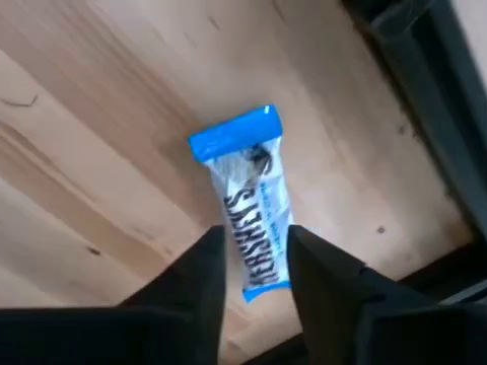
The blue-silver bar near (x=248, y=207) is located 2cm from the end effector's fingertips.
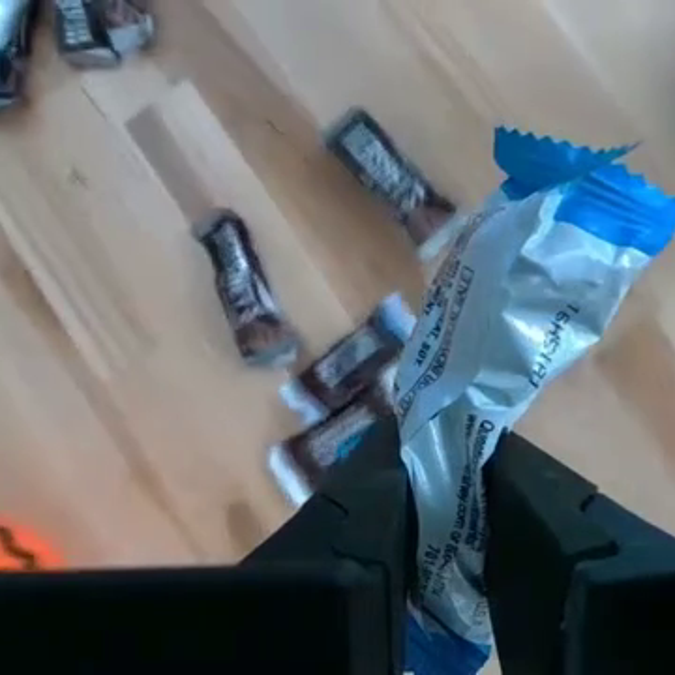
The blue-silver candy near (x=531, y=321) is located 3cm from the end effector's fingertips.
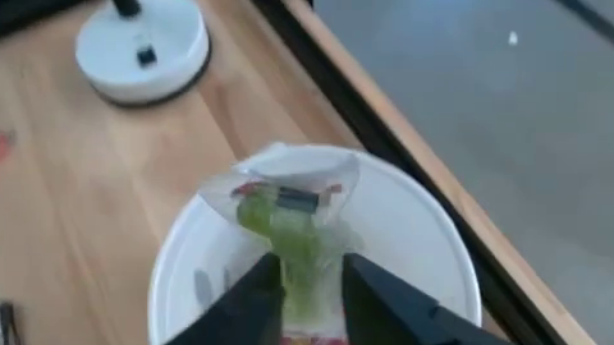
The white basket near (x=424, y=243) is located 11cm from the end effector's fingertips.
